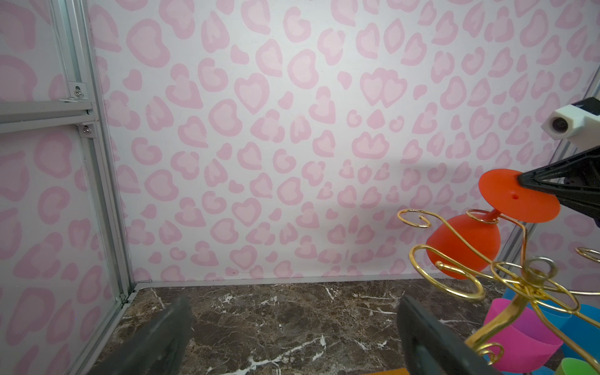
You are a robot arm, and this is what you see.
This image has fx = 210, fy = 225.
Which is more close to camera, the spot at pixel (x=496, y=196) or the spot at pixel (x=387, y=164)? -> the spot at pixel (x=496, y=196)
At what distance from the camera does the spot at pixel (x=364, y=282) appear? (Unit: centimeters) -> about 62.2 cm
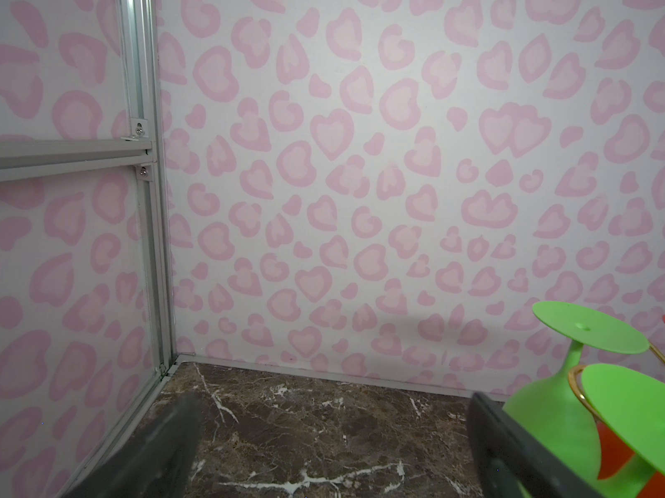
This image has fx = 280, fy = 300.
Which is more close to camera, the spot at pixel (x=366, y=445) or the spot at pixel (x=541, y=280)? -> the spot at pixel (x=366, y=445)
At what distance from the camera does the spot at pixel (x=199, y=277) appear? (Unit: centimeters) -> about 55.5 cm
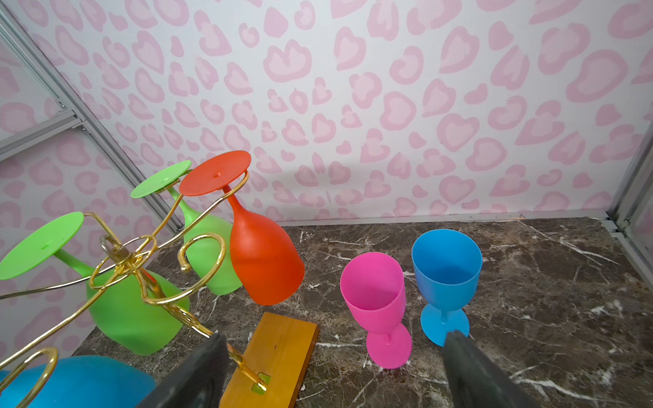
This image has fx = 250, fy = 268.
Which is more close to camera, the spot at pixel (x=119, y=262) or the spot at pixel (x=115, y=176)? -> the spot at pixel (x=119, y=262)
At what distance from the camera does the spot at pixel (x=87, y=79) appear? (Unit: centimeters) -> about 62.6 cm
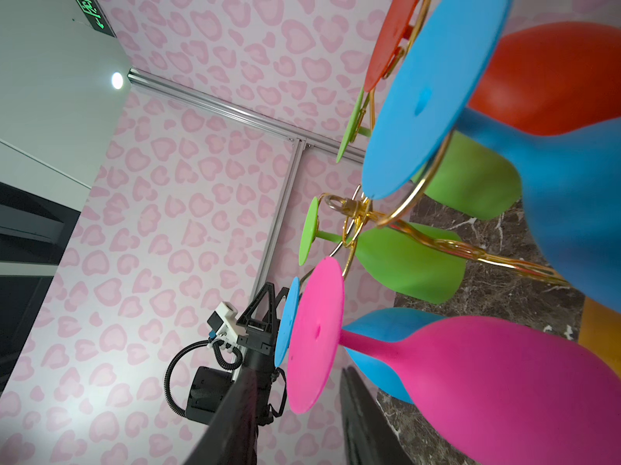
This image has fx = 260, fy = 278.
Which is more close to camera, the spot at pixel (x=239, y=376) or the spot at pixel (x=571, y=94)? -> the spot at pixel (x=239, y=376)
At what distance from the camera does the spot at pixel (x=209, y=18) appear? (Unit: centimeters) -> about 56.7 cm
